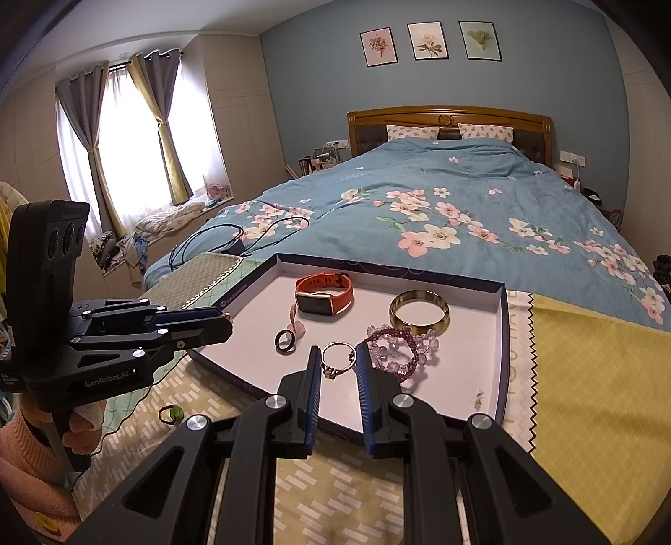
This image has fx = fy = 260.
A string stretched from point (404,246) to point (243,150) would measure 8.0 feet.
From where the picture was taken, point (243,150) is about 7.3 feet away.
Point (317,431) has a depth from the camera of 0.6 feet.
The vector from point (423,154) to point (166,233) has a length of 6.7 feet.
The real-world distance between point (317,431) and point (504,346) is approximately 0.5 feet.
